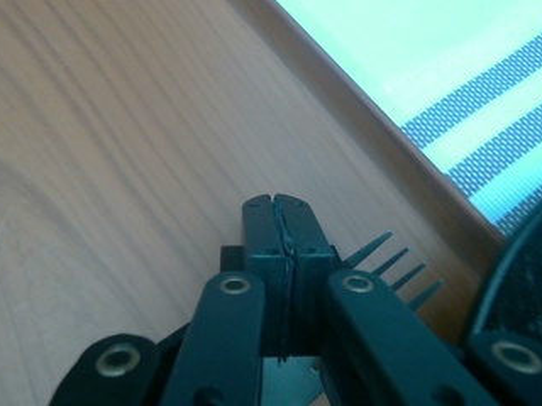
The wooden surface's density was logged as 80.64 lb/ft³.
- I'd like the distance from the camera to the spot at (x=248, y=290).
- It's 6.8 cm away.
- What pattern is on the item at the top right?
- Dark blue woven stripes
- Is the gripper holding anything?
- No, its fingers look closed together with nothing clearly held between them.
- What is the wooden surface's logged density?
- The wooden surface's logged density is 80.64 lb/ft³.
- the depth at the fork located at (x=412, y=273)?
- About 11.7 cm.
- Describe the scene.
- A black gripper with its fingers together reaches over a light brown wood-grain surface. Dark fork-like prongs stick out beside the fingers, and part of a dark curved object is at the right edge. In the top right corner, beyond a brown edge, is a pale green and blue area with dark blue stripes.
